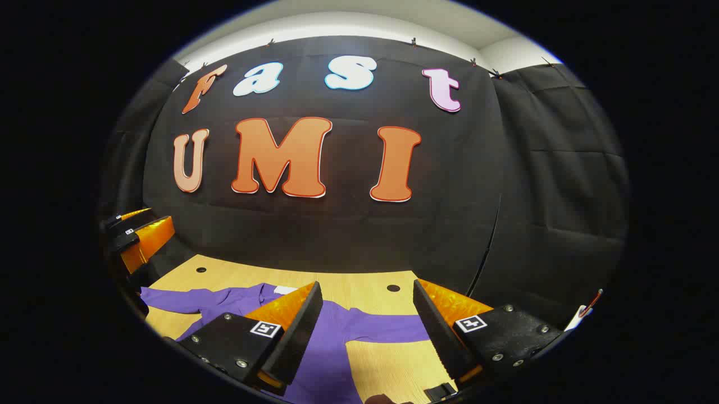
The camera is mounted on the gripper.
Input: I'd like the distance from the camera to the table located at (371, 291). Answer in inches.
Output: 24.6
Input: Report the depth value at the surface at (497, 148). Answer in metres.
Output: 0.611
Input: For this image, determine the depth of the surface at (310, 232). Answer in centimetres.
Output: 65.7
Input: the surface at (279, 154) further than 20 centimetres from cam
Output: Yes.
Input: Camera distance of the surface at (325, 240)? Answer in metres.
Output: 0.680
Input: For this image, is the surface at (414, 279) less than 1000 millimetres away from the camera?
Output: Yes.
